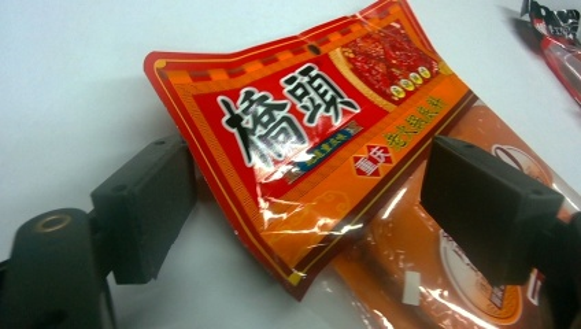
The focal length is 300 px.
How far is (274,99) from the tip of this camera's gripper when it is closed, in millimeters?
30

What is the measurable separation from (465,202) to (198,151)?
0.078 metres

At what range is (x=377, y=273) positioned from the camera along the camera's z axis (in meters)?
0.097

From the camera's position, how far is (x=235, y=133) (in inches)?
4.18

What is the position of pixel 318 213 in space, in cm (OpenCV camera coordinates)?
(0.9, 1.6, 10.1)

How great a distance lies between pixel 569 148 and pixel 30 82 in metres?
0.330

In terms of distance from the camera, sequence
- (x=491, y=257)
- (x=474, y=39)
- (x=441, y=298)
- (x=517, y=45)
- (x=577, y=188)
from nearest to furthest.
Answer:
(x=491, y=257) < (x=441, y=298) < (x=577, y=188) < (x=474, y=39) < (x=517, y=45)

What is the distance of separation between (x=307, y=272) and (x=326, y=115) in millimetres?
67

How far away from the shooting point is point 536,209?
6.6 cm

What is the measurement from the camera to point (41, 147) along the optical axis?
0.089 m

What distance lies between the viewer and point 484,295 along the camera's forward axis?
0.336 ft

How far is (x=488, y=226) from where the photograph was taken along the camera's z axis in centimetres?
7.5

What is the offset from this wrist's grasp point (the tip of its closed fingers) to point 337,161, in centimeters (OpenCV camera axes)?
(1.4, 0.3, 0.9)

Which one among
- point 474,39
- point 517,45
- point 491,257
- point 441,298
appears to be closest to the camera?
point 491,257

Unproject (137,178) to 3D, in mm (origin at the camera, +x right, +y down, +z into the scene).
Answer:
(-35, 3, 68)

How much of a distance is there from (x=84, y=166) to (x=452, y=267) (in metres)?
0.127

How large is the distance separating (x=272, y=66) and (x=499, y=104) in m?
0.185

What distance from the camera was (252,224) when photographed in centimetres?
9.3

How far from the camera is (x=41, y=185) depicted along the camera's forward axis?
0.278 ft

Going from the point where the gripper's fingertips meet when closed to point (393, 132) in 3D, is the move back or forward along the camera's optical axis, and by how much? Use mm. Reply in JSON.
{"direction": "forward", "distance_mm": 28}

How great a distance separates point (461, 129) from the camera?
150 millimetres

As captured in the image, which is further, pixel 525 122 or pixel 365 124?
pixel 525 122

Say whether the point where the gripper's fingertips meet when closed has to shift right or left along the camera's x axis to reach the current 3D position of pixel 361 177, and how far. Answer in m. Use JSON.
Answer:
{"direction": "right", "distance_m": 0.022}

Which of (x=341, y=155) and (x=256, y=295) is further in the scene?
(x=341, y=155)

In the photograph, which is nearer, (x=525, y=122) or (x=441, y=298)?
(x=441, y=298)

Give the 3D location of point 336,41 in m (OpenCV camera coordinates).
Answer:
(0.025, -0.067, 0.162)
